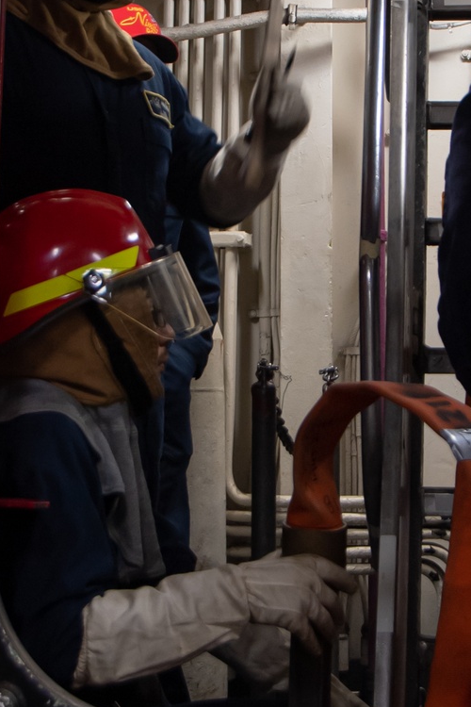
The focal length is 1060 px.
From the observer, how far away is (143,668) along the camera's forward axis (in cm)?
150

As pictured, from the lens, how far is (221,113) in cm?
429

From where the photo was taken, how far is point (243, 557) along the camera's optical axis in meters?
4.33

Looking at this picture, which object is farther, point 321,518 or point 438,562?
point 438,562

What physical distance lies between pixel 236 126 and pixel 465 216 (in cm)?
215

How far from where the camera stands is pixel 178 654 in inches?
59.8

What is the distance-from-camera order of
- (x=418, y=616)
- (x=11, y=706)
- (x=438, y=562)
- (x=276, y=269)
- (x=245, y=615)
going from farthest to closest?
(x=276, y=269)
(x=438, y=562)
(x=418, y=616)
(x=245, y=615)
(x=11, y=706)

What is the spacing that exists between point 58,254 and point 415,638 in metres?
1.13

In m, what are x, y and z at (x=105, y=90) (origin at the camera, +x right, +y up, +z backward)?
(-0.30, 0.61, -2.41)

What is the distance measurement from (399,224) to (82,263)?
0.69 metres

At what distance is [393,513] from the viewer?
190 centimetres

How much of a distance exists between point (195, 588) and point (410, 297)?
85cm

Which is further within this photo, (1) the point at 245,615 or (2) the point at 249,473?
(2) the point at 249,473

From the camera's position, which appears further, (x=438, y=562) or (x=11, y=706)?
(x=438, y=562)

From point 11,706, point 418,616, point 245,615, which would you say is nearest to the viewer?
point 11,706

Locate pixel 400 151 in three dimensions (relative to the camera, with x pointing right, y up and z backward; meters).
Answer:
(0.33, 0.40, -2.06)

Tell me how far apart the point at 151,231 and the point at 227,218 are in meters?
0.19

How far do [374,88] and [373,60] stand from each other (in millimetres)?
61

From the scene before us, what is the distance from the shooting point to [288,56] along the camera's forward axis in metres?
1.89

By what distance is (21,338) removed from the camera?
1655mm

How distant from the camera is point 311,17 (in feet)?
13.8

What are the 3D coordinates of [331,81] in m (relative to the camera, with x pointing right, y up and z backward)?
(0.41, 1.16, -4.44)

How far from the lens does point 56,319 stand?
65.8 inches
